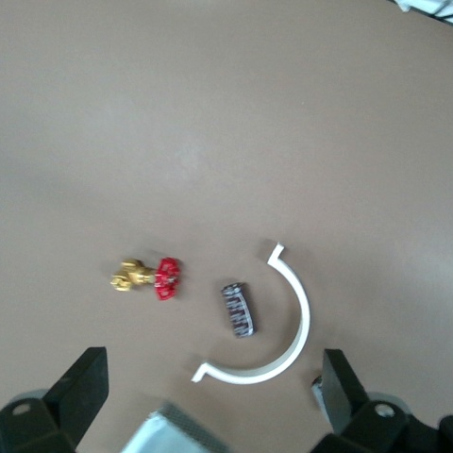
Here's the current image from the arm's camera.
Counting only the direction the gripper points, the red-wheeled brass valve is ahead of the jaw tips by 28 cm.
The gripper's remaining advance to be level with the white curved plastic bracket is 27 cm.
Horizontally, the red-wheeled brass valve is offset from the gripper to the left.
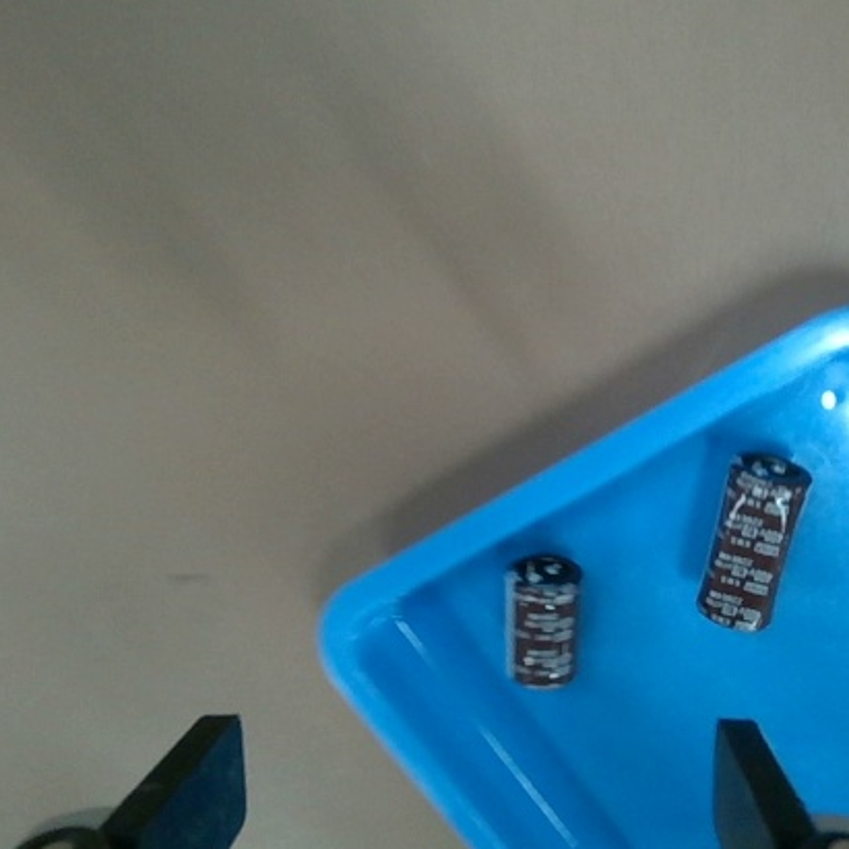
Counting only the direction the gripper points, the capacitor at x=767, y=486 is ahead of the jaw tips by 12 cm.
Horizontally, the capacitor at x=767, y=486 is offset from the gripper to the right.
